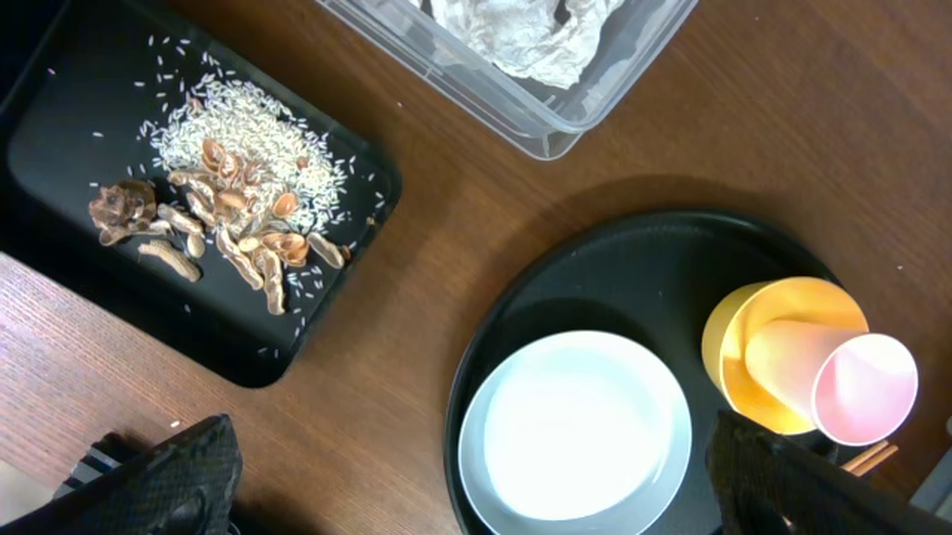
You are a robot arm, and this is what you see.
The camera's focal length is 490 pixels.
what correction lines the end effector up with the paper seen at (540,49)? horizontal and vertical 0.045 m to the right, then 0.062 m up
left or right to line up w/ the black tray seen at (75,97)? Left
fingertips—the pink cup seen at (838,372) distance? 0.328 m
Find the depth of the black tray seen at (75,97). 0.328 m
Would the hand remain short of the paper seen at (540,49) following a 0.17 m forward move along its axis? Yes
